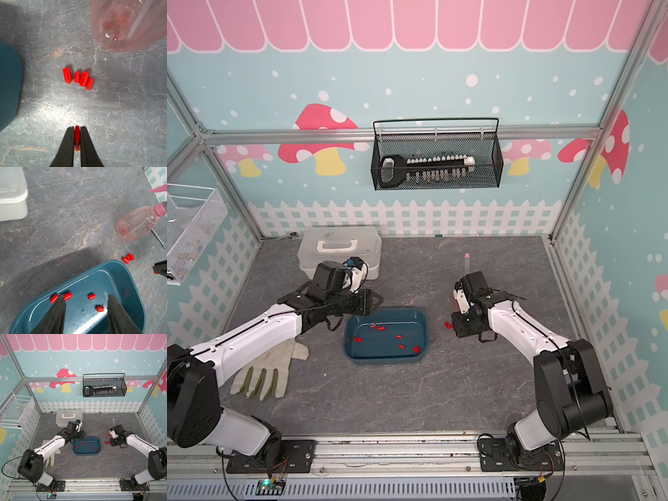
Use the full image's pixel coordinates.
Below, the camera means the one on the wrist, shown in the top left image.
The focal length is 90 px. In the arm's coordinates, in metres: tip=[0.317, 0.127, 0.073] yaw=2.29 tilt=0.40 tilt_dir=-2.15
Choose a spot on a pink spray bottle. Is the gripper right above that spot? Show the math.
Pink spray bottle: at (133, 26)
Spot straight below the gripper: (81, 110)
Gap right in the picture: about 0.072 m
Gap up in the picture: about 0.120 m
Picture right, in the arm's axes = (cos(yaw), sin(yaw)) = (cos(2.29), sin(2.29)) = (-0.659, 0.752)
Picture up, in the arm's axes = (-sin(yaw), cos(yaw)) = (-0.752, -0.659)
Move = gap right * picture right + gap up * picture up = 0.072 * (-0.659, 0.752) + 0.120 * (-0.752, -0.659) = (-0.138, -0.025) m
Target = tip + move = (0.317, 0.127) + (-0.138, -0.025) = (0.179, 0.102) m
Distance to move = sqrt((-0.138)^2 + (-0.025)^2) = 0.140 m
Lined up (within 0.02 m)? 0.140 >= 0.02, so no
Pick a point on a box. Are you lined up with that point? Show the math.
Box: at (3, 75)
Spot straight below the gripper: (81, 110)
Gap right in the picture: about -0.093 m
Gap up in the picture: about 0.055 m
Picture right, in the arm's axes = (cos(yaw), sin(yaw)) = (cos(2.29), sin(2.29)) = (-0.659, 0.752)
Picture up, in the arm's axes = (-sin(yaw), cos(yaw)) = (-0.752, -0.659)
Move = gap right * picture right + gap up * picture up = -0.093 * (-0.659, 0.752) + 0.055 * (-0.752, -0.659) = (0.020, -0.106) m
Target = tip + move = (0.317, 0.127) + (0.020, -0.106) = (0.337, 0.021) m
Distance to move = sqrt(0.020^2 + (-0.106)^2) = 0.108 m
Lined up (within 0.02 m)? 0.108 >= 0.02, so no
